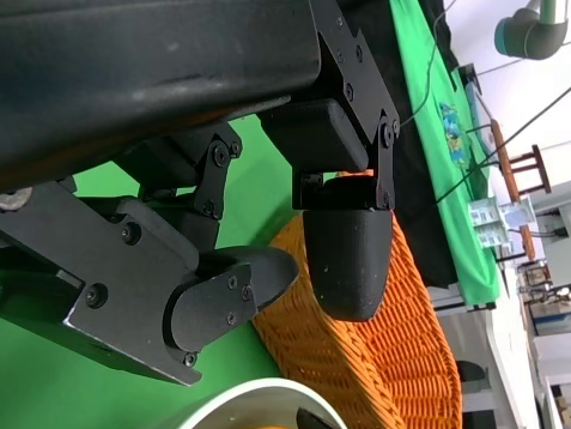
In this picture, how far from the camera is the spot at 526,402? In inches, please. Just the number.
48.6
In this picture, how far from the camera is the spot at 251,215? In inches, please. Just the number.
15.5
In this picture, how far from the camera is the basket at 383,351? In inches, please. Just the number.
19.2
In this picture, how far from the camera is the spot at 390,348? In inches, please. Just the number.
19.2
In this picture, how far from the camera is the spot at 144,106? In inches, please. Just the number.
2.6
